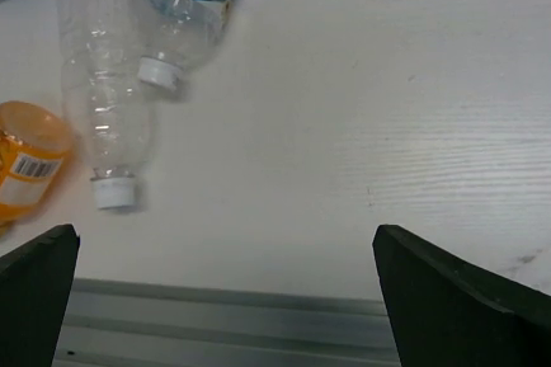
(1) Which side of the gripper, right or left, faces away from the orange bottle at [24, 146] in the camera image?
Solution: Right
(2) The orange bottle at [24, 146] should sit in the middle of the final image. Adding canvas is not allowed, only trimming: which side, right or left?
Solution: Right
